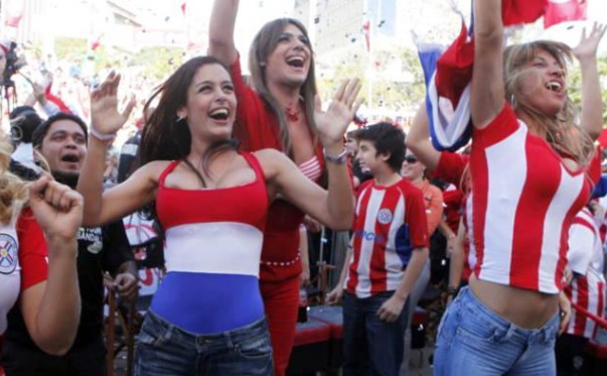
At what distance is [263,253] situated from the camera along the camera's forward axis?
2856mm

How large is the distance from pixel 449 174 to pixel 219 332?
140 centimetres

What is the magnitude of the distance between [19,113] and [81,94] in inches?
466

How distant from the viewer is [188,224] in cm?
238

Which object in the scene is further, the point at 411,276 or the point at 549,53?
the point at 411,276

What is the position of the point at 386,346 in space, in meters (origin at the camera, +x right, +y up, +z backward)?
(0.52, -1.00, -4.11)

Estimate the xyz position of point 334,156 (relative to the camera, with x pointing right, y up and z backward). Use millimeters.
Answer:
(120, 121, -2597)

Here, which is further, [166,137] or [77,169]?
[77,169]

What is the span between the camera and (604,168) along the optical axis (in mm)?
10343

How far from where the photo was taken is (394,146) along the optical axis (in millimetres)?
4422

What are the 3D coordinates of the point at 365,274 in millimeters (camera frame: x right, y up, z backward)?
(406, -568, -4299)

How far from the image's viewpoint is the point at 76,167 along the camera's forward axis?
125 inches

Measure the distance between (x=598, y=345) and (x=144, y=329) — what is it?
4267 millimetres

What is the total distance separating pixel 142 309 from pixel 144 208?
286 centimetres

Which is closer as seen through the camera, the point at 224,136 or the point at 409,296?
the point at 224,136

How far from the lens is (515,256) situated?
7.95 feet

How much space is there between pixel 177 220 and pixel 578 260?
3328 millimetres

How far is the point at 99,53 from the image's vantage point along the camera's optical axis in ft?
151

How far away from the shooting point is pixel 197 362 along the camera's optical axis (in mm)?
2272

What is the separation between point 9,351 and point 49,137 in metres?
1.07

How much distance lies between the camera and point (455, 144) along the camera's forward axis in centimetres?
258

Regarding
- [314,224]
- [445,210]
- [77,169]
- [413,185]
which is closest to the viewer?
[77,169]

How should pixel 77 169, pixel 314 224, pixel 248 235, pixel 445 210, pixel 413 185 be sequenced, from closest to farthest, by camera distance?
1. pixel 248 235
2. pixel 77 169
3. pixel 314 224
4. pixel 413 185
5. pixel 445 210
